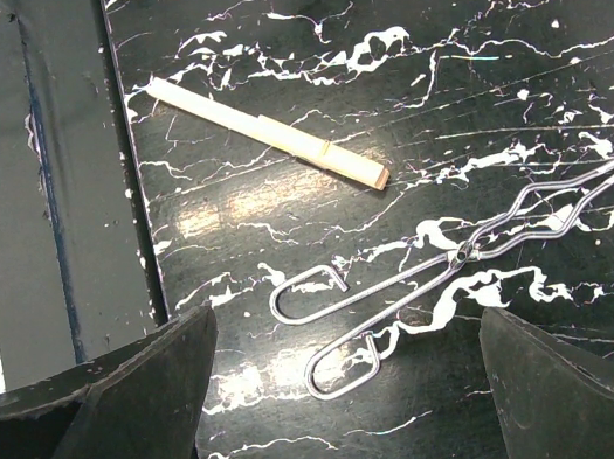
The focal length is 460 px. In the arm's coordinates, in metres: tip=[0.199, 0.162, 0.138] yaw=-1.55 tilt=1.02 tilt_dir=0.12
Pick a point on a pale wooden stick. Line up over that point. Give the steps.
Pale wooden stick: at (267, 132)
Where the gripper would land: (381, 320)
Offset right in the picture ≈ -0.071 m
Offset up in the picture ≈ 0.118 m
Picture right, in the arm's axes = (cos(yaw), sin(yaw)) = (cos(-1.55), sin(-1.55)) = (0.021, -1.000)
Picture up, in the arm's axes = (-sin(yaw), cos(yaw)) = (1.000, 0.021)
Move = offset right × picture right + offset up × picture up = -0.071 × (0.021, -1.000) + 0.118 × (1.000, 0.021) = (0.117, 0.073) m
New position = tip + move = (0.199, 0.162) + (0.117, 0.073) = (0.316, 0.235) m
Distance to move = √(0.117² + 0.073²) = 0.138 m
Lined up to begin with (within 0.02 m)? 0.138 ≥ 0.02, so no
